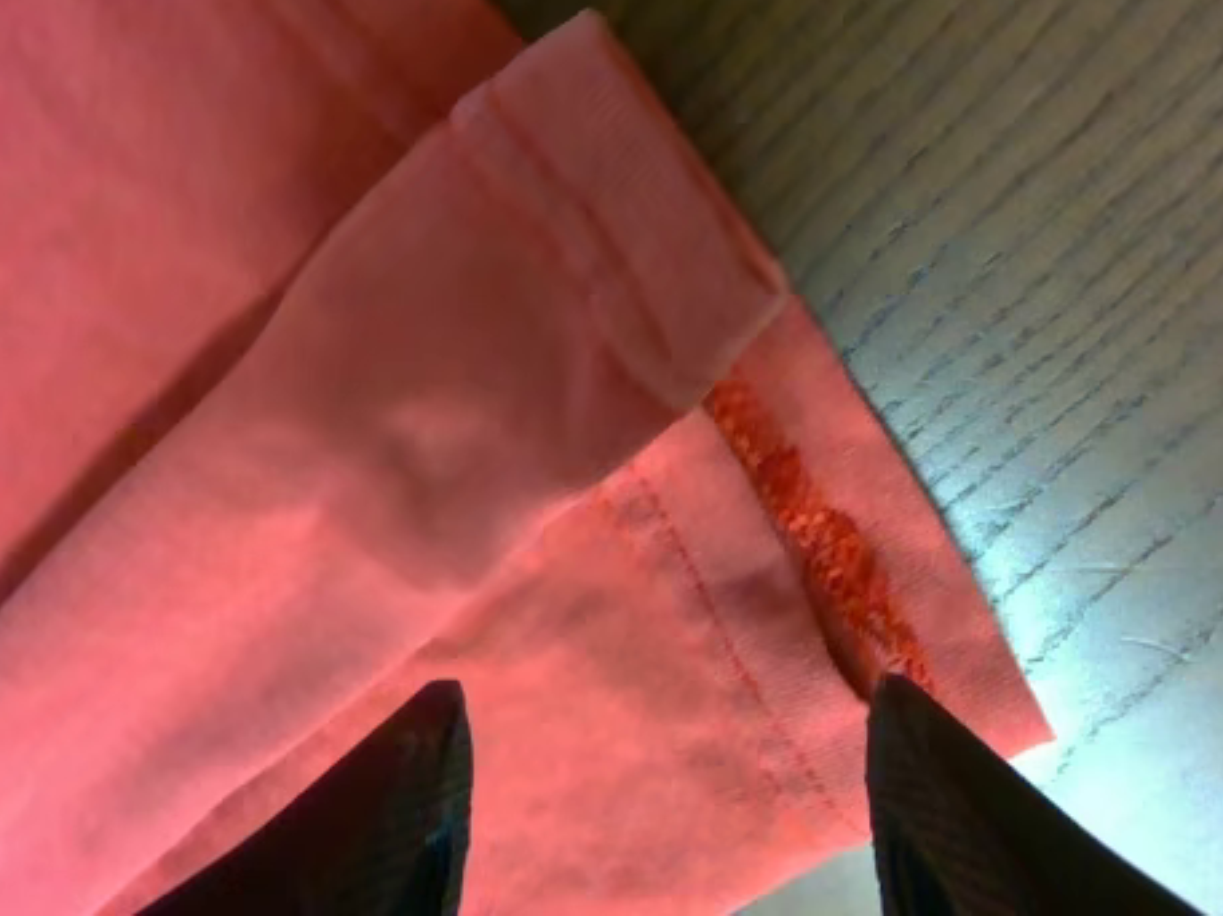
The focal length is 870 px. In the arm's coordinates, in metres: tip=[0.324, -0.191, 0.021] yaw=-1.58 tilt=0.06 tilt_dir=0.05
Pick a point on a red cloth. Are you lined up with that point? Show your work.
Red cloth: pixel (111, 127)
Spot straight below the gripper: (665, 600)
Error right in the picture ~ -0.065 m
Error up in the picture ~ 0.062 m
Picture right, in the arm's axes = (cos(yaw), sin(yaw)) = (cos(-1.58), sin(-1.58)) = (-0.009, -1.000)
Picture up, in the arm's axes = (-sin(yaw), cos(yaw)) = (1.000, -0.009)
Move = error right * picture right + error up * picture up = -0.065 * (-0.009, -1.000) + 0.062 * (1.000, -0.009) = (0.063, 0.064) m
Goal = tip + move = (0.324, -0.191) + (0.063, 0.064) = (0.387, -0.127) m
Distance to move = sqrt(0.063**2 + 0.064**2) = 0.090 m
Lined up (within 0.02 m)? 0.090 >= 0.02, so no
